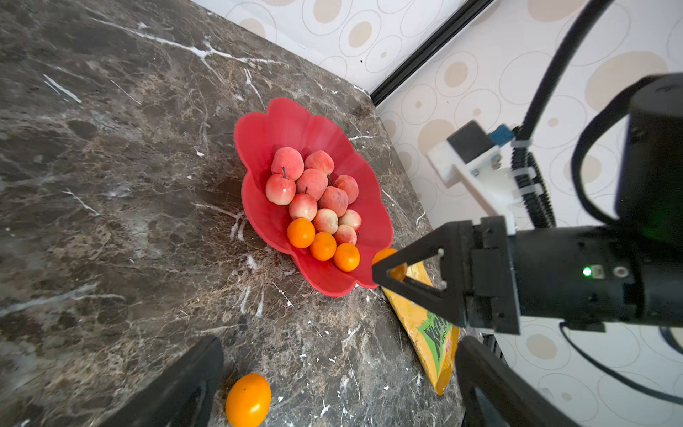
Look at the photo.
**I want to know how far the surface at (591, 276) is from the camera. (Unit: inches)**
About 5.4 inches from the camera.

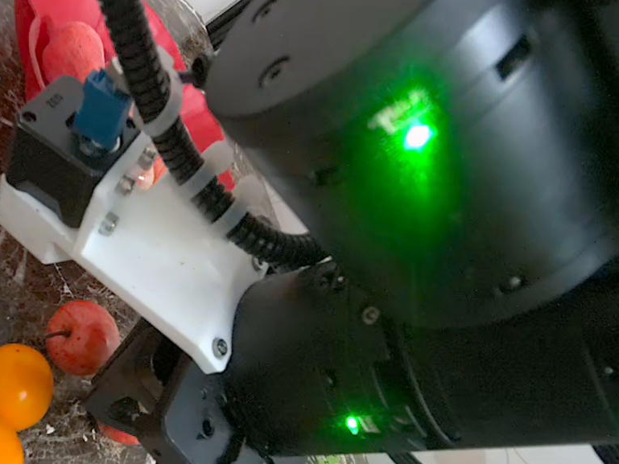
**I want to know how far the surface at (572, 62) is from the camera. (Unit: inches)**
About 3.8 inches from the camera.

